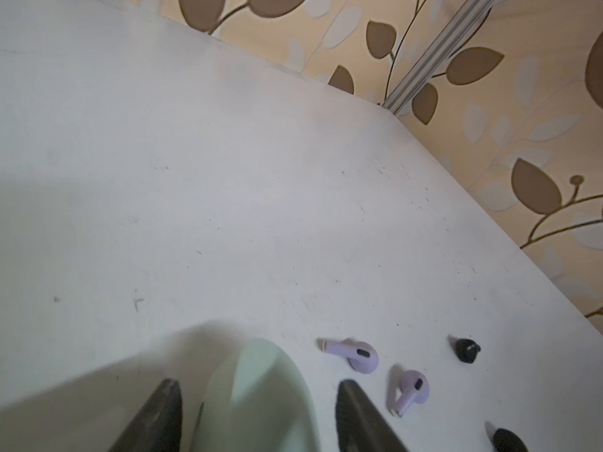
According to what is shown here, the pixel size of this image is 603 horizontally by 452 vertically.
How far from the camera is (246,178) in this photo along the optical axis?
21.9 cm

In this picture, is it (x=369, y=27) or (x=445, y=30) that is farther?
(x=445, y=30)

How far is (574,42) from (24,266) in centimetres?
82.4

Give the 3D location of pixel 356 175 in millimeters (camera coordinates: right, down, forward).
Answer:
(60, -53, 351)

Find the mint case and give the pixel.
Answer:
(249, 432)

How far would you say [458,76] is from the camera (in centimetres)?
70.5

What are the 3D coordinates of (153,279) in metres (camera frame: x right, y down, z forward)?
(-0.068, 0.023, 0.126)

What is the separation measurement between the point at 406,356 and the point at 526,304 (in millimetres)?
301

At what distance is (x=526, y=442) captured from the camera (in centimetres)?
22.6

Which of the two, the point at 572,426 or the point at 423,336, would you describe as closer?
the point at 423,336

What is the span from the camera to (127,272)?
0.120 m

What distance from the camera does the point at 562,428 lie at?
26.9 cm

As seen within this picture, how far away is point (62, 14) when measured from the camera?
20.8 centimetres

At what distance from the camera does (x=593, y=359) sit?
0.431 meters

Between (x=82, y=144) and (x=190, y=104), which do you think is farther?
(x=190, y=104)

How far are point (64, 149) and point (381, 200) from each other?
29.9 centimetres

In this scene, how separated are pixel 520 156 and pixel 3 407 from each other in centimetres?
78.9

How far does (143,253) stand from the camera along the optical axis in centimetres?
13.0
